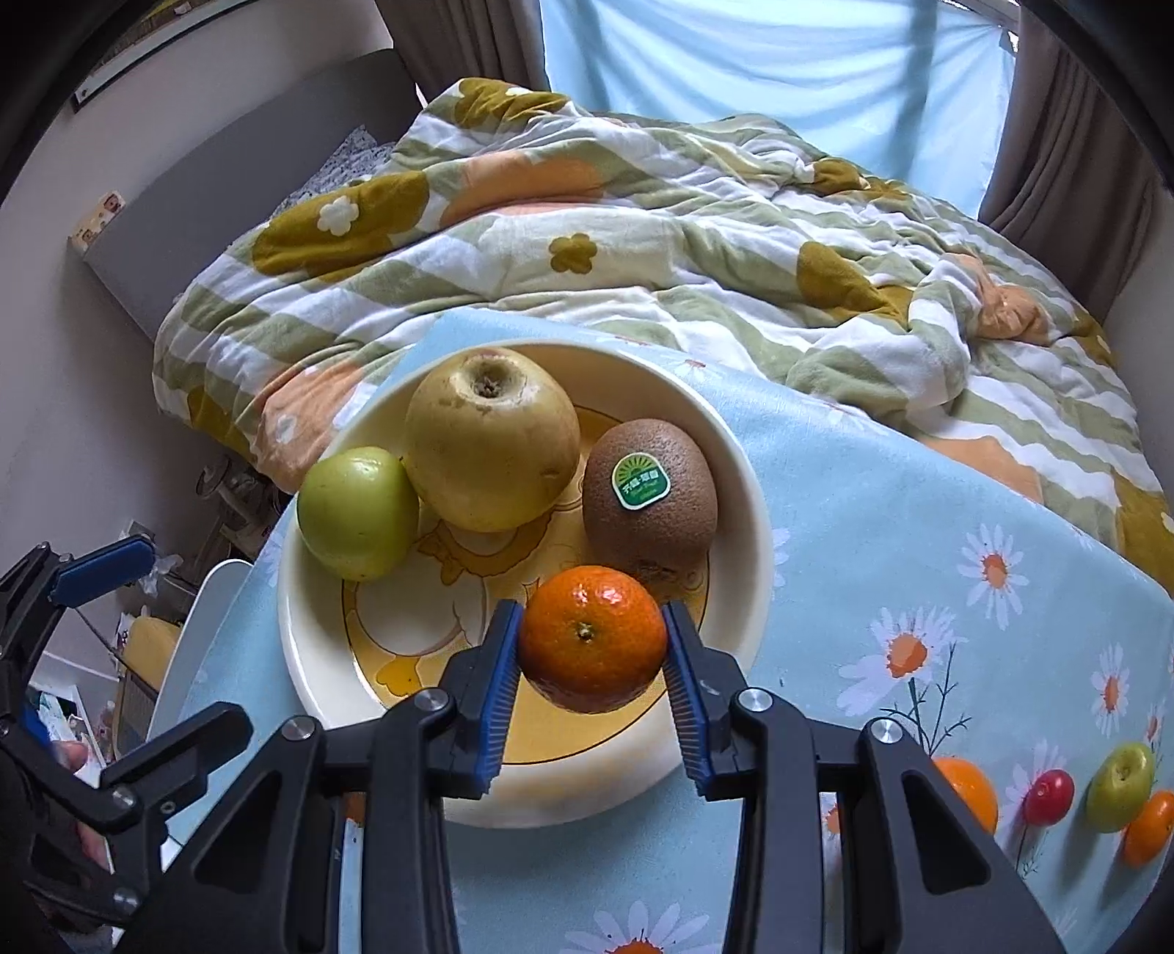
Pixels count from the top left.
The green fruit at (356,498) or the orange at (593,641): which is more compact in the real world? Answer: The orange
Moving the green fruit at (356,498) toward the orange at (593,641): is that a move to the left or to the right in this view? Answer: Right
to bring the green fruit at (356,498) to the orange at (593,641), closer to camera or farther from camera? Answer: Closer
